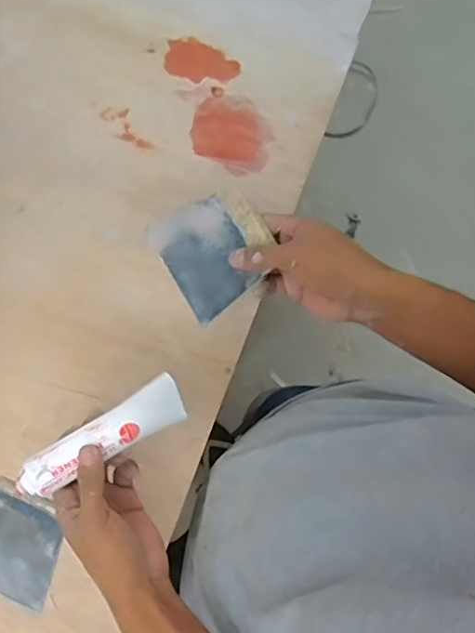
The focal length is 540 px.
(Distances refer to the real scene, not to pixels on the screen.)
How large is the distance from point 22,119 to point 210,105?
0.713 ft

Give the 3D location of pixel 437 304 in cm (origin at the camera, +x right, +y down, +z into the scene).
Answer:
(15.9, -0.9, 45.3)

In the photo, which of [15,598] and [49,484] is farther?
[15,598]

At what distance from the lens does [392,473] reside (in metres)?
0.34

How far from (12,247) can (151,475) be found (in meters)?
0.29

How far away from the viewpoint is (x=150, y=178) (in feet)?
2.02

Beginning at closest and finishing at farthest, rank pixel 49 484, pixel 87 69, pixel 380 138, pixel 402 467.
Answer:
pixel 402 467, pixel 49 484, pixel 87 69, pixel 380 138

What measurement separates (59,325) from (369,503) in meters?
0.37

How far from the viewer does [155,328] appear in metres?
0.57

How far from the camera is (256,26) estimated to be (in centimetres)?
67.0

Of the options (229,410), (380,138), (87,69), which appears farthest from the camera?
(380,138)

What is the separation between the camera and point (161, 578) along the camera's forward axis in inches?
17.02

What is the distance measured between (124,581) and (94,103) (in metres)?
0.51

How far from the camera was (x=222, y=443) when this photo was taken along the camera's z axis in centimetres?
132.0

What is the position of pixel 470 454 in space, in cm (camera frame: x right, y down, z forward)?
(13.2, 8.0, 32.0)

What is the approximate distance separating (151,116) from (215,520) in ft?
1.49

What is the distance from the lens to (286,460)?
43.5 centimetres

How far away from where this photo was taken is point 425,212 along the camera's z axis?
5.407ft

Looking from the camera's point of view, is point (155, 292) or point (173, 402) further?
point (155, 292)

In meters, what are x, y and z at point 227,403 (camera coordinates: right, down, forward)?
(-0.030, 0.232, 1.413)

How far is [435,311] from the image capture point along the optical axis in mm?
452

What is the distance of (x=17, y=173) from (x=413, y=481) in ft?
1.69

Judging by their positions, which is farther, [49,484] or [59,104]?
[59,104]
